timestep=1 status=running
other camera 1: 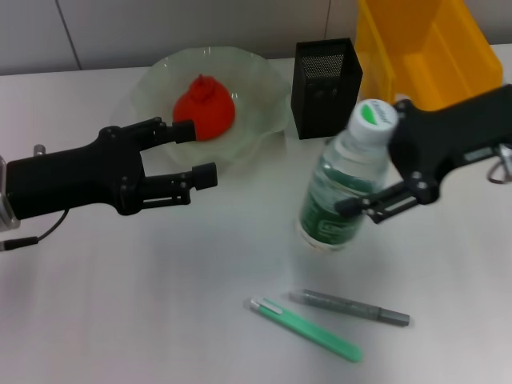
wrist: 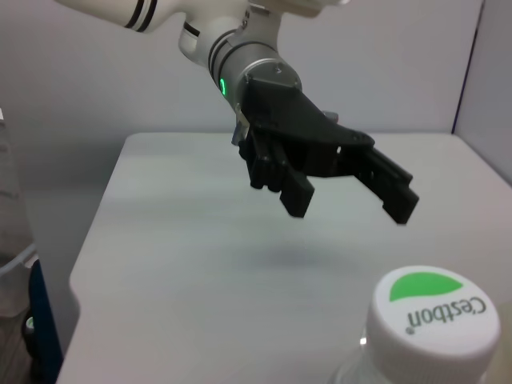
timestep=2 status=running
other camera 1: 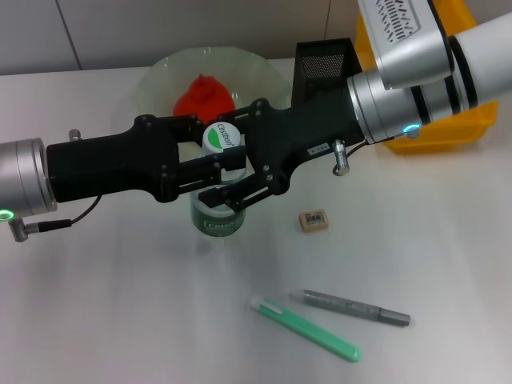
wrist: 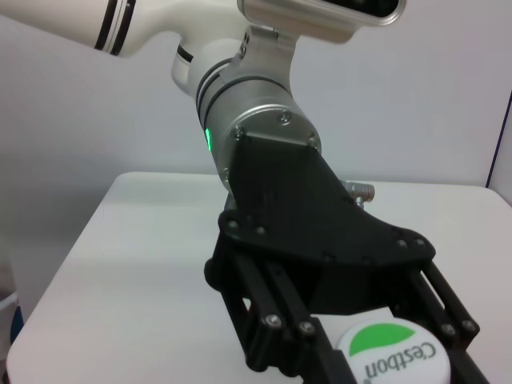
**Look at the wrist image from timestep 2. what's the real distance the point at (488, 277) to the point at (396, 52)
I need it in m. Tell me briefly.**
Somewhere around 0.336 m.

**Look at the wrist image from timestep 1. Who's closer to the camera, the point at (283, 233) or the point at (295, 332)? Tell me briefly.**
Should be the point at (295, 332).

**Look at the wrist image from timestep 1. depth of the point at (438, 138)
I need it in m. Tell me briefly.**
0.878 m, roughly.

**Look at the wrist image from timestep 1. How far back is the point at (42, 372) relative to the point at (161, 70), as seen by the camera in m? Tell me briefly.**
Close to 0.437 m.

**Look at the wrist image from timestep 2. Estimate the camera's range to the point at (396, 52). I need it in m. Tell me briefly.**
Looks like 0.699 m.

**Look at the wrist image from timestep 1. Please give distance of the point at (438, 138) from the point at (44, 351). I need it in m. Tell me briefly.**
I'd say 1.011 m.

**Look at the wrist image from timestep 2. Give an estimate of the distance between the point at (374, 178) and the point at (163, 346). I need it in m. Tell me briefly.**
My estimate is 0.474 m.

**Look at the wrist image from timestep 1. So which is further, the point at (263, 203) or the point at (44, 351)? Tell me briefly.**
the point at (44, 351)

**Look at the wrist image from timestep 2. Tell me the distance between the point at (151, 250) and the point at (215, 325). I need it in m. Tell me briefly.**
0.152 m or so.

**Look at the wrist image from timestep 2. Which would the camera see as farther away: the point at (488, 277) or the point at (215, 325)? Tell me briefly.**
Looks like the point at (488, 277).

